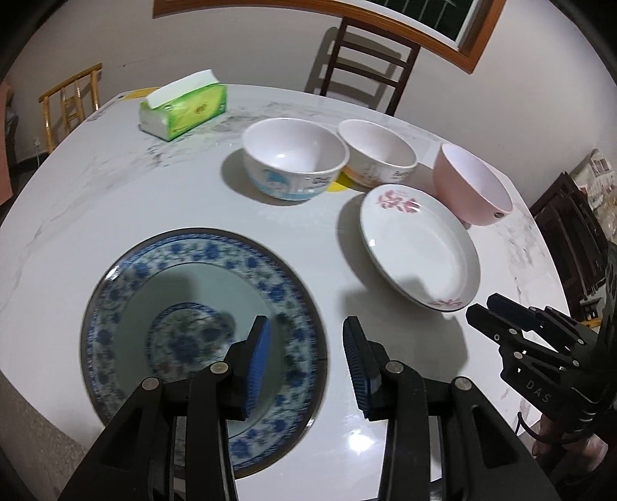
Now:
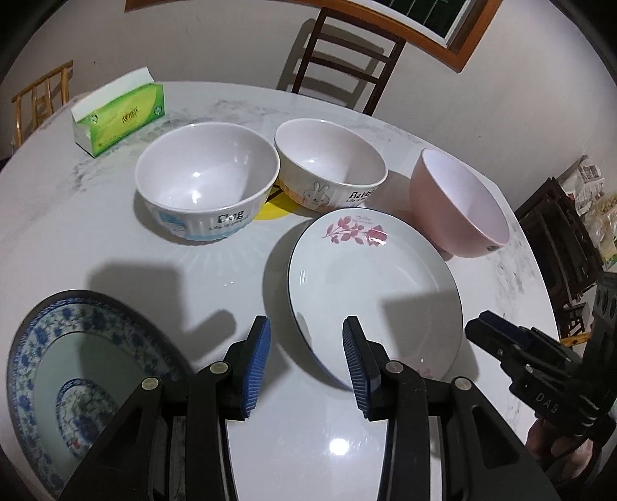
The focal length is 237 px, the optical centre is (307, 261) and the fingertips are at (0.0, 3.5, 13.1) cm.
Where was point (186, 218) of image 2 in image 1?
[292, 177]
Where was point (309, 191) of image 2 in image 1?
[365, 170]
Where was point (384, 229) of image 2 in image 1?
[417, 201]
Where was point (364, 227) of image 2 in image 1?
[402, 199]
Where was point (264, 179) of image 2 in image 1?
[336, 159]
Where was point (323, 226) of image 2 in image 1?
[375, 195]
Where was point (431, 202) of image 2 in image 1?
[451, 183]
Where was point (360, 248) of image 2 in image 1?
[401, 214]
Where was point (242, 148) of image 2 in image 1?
[312, 138]
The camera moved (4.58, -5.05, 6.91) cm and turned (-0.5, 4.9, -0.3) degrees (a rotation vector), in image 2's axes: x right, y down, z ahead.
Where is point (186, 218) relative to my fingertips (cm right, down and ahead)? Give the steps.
Match in image 1: (292, 177)
Lens distortion: too large to triangulate
Depth: about 13.3 cm
Right of the camera: about -7.6 cm
Down from the camera: about -2.7 cm
Offset = (right, down, depth) - fingertips = (-7.6, -2.7, 13.3) - (0.0, 3.5, 13.1) = (-7.6, -6.2, 0.2) cm
Between the fingers? no
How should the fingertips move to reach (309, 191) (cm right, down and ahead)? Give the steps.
Match in image 1: (365, 170)
Lens distortion: too large to triangulate
Depth: about 19.3 cm
Right of the camera: about 0.2 cm
Down from the camera: about -5.9 cm
Offset = (right, down, depth) - fingertips = (0.2, -5.9, 19.3) - (0.0, 3.5, 13.1) = (0.2, -9.4, 6.2) cm
Between the fingers? no
